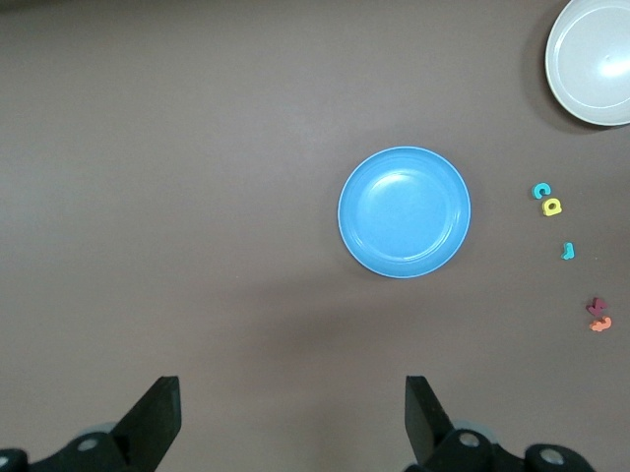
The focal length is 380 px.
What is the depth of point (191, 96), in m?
0.578
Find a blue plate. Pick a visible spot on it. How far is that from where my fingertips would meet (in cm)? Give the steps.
Where the fingertips would meet: pixel (294, 384), depth ≈ 16.4 cm
Blue plate: pixel (406, 201), depth ≈ 58.3 cm
Forward = object depth - fingertip depth = 58.3 - 16.4 = 41.9 cm
Right of the fingertips ≈ 14.5 cm
Down from the fingertips ≈ -12.2 cm
Total distance = √(forward² + right² + down²) = √(41.9² + 14.5² + (-12.2)²) = 46.0 cm
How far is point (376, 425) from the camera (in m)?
0.642
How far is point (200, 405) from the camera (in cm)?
64.9
